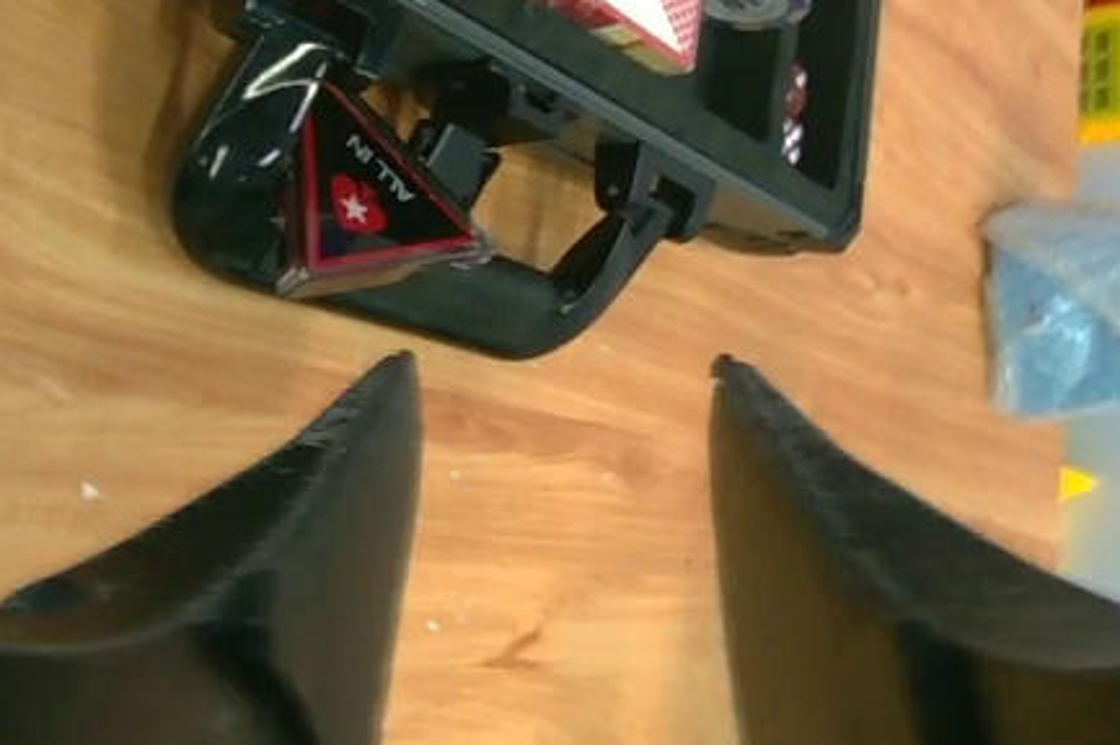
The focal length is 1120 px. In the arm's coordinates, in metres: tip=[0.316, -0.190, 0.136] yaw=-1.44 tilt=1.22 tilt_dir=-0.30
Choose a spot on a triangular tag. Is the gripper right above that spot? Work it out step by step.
Triangular tag: pixel (381, 223)
Going straight down, the gripper lands at: (100, 385)
Gap right in the image ≈ 0.042 m
Gap up in the image ≈ 0.036 m
Image right, in the arm's axes = (cos(yaw), sin(yaw)) = (cos(-1.44), sin(-1.44)) = (0.130, -0.991)
Image up, in the arm's axes = (-sin(yaw), cos(yaw)) = (0.991, 0.130)
Move = gap right × image right + gap up × image up = 0.042 × (0.130, -0.991) + 0.036 × (0.991, 0.130) = (0.041, -0.037) m
Goal = tip + move = (0.316, -0.190) + (0.041, -0.037) = (0.357, -0.227) m
Distance to move = √(0.041² + (-0.037)²) = 0.055 m
Lined up (within 0.02 m)? 0.055 ≥ 0.02, so no
